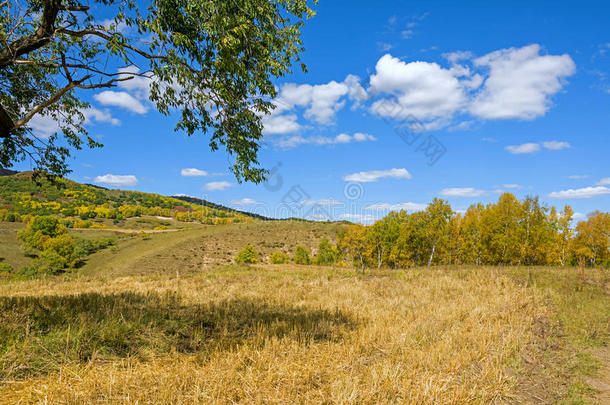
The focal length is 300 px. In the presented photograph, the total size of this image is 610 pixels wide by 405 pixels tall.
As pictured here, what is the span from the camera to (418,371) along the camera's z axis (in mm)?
5379

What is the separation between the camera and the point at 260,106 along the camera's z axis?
296 inches

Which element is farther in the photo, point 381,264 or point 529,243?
point 381,264

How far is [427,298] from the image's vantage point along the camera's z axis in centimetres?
1233

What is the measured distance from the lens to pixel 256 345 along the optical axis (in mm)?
6324

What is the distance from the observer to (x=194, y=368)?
5234 millimetres

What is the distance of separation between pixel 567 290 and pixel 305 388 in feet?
53.3

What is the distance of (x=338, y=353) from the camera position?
621 cm

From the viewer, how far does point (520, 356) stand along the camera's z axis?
662cm

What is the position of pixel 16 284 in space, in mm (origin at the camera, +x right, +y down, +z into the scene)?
(-14692, 4176, 15109)

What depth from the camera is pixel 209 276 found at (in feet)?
65.5

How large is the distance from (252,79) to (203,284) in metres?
12.5

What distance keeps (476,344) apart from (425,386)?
3.22m

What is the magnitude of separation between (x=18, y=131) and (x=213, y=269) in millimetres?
20874

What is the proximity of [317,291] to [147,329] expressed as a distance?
28.4 feet

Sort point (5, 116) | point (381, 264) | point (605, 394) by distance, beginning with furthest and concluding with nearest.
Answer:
point (381, 264)
point (5, 116)
point (605, 394)

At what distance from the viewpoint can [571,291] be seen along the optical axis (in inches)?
567

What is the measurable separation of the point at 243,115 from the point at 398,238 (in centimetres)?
6362

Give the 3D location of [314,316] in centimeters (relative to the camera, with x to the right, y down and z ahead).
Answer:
(30, 356, 926)

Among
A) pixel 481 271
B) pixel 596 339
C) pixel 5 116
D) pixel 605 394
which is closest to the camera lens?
pixel 605 394

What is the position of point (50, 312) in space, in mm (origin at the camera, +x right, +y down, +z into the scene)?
(-6591, 2849, 7684)

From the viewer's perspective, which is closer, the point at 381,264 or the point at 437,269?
the point at 437,269

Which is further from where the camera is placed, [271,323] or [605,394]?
[271,323]
